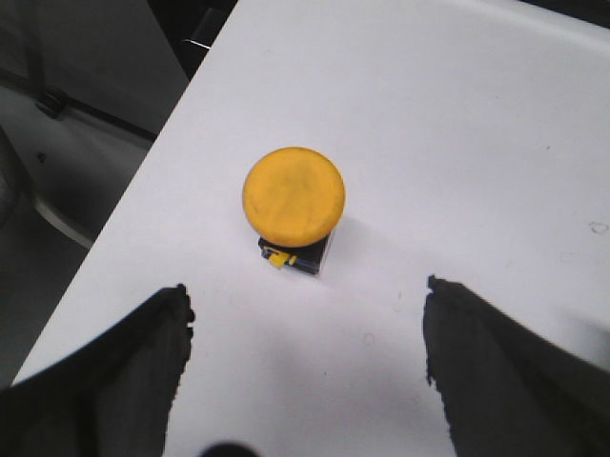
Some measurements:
What's the depth of the spot at pixel (590, 47) in this frame? In cm, please. Round it.
27 centimeters
Can you see whether the spot at pixel (277, 367) or the spot at pixel (140, 379) is farther from the camera?
The spot at pixel (277, 367)
depth of the spot at pixel (51, 186) relative to the spot at pixel (589, 154), how much more
In cm, please. Round it.
83 centimeters
Is it the spot at pixel (233, 235) or the spot at pixel (316, 263) that's farther from the camera?
The spot at pixel (233, 235)
